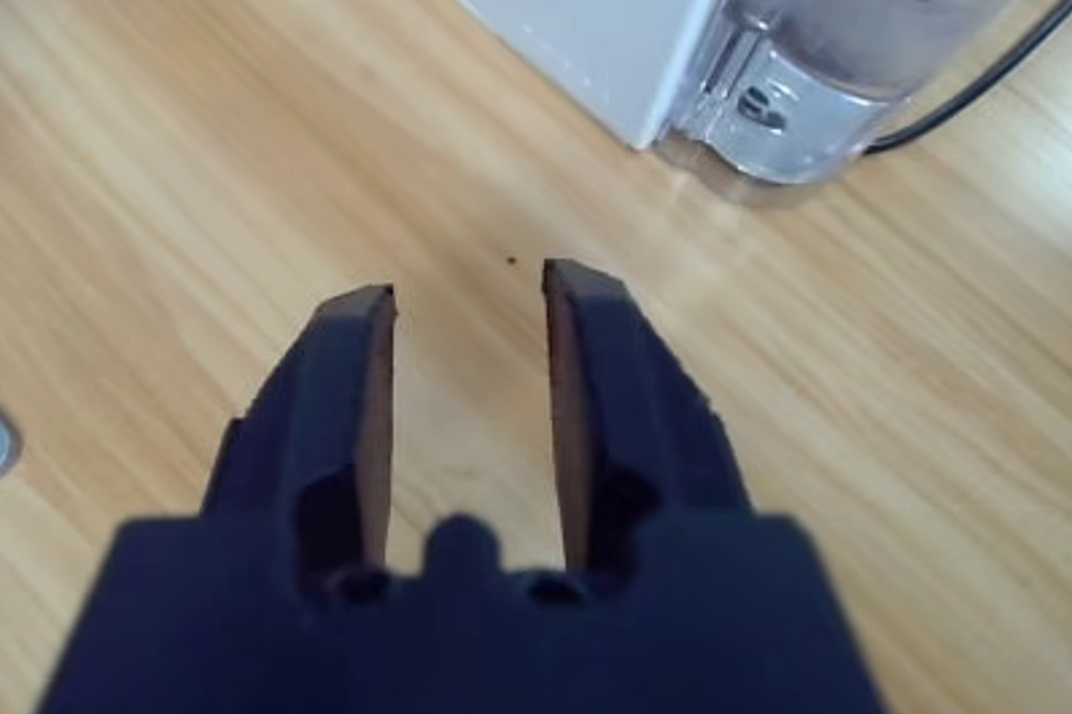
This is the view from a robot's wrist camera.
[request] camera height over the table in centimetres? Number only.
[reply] 31.8
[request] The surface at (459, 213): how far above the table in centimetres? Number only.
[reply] 0.0
